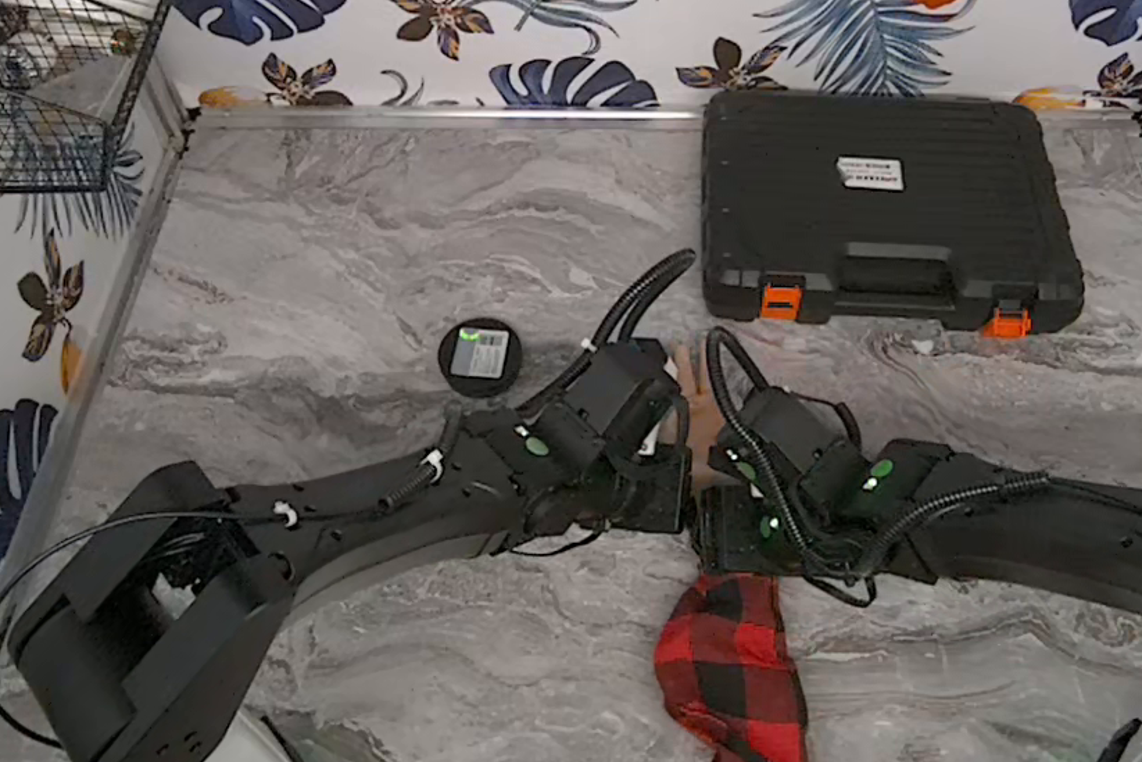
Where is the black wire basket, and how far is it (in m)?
(4, 45), 0.852 m
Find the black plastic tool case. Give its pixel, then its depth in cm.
(922, 210), 106.5 cm
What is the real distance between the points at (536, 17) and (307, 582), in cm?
81.4
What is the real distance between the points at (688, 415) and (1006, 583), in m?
0.222
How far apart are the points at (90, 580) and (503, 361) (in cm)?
55.6
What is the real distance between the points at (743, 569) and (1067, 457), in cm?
37.8
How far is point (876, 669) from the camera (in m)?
0.849
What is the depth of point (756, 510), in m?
0.793
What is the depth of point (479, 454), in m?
0.618
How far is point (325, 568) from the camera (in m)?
0.494
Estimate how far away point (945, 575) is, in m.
0.611
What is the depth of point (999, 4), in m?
1.158
